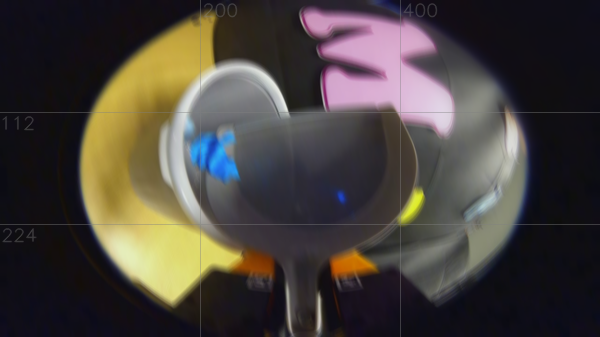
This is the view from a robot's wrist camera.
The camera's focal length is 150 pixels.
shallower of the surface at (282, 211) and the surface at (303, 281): The surface at (303, 281)
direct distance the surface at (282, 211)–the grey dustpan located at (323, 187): 49 mm
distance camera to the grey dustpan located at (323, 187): 142 mm
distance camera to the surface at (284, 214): 144 mm
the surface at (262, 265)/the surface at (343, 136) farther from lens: The surface at (343, 136)
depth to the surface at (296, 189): 146 mm
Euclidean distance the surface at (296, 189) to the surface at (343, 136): 78 mm
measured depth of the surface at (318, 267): 83 mm
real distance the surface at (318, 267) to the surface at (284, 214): 72 mm
